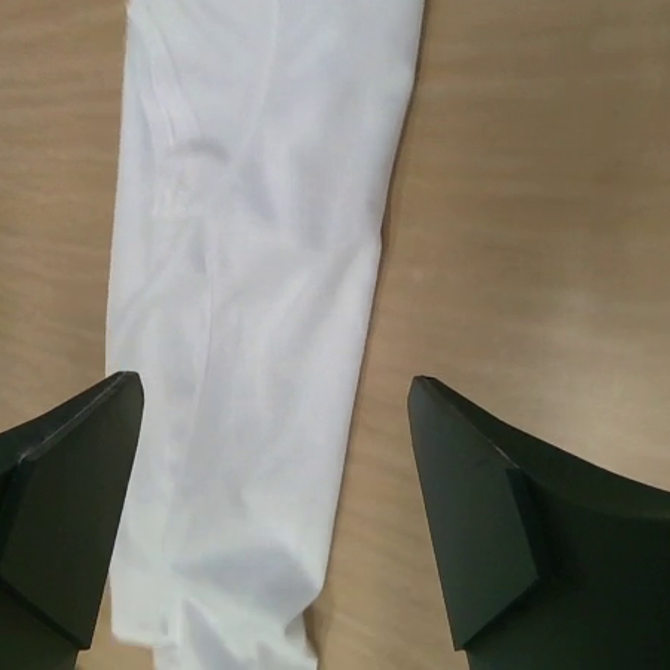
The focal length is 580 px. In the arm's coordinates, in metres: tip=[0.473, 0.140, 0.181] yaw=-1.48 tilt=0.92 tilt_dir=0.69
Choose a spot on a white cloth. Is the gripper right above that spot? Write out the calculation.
White cloth: at (272, 64)
Spot straight below the gripper: (484, 308)
Gap right in the image ~ -0.127 m
Gap up in the image ~ 0.130 m
Image right, in the arm's axes = (cos(yaw), sin(yaw)) = (cos(-1.48), sin(-1.48)) = (0.091, -0.996)
Image up, in the arm's axes = (-sin(yaw), cos(yaw)) = (0.996, 0.091)
Move = gap right * image right + gap up * image up = -0.127 * (0.091, -0.996) + 0.130 * (0.996, 0.091) = (0.118, 0.138) m
New position = tip + move = (0.473, 0.140) + (0.118, 0.138) = (0.591, 0.278) m
Length of the move = sqrt(0.118**2 + 0.138**2) = 0.182 m
Lined up (within 0.02 m)? 0.182 >= 0.02, so no
